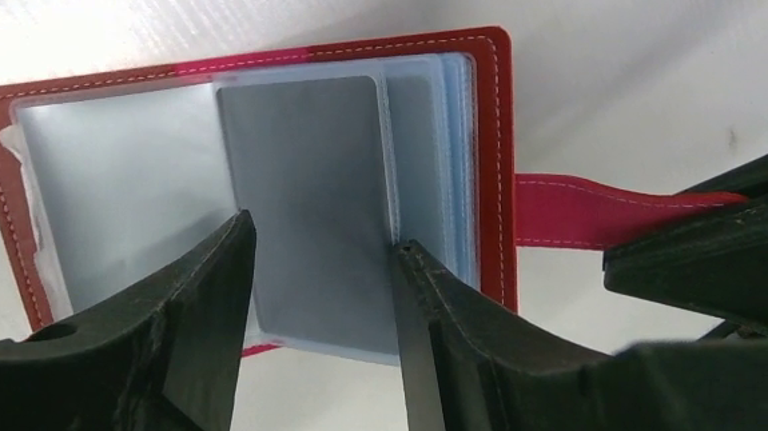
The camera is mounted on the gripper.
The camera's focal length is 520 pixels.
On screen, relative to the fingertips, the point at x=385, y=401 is lower.
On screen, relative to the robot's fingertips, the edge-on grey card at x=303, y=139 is higher.
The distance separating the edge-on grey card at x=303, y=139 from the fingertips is 3cm.
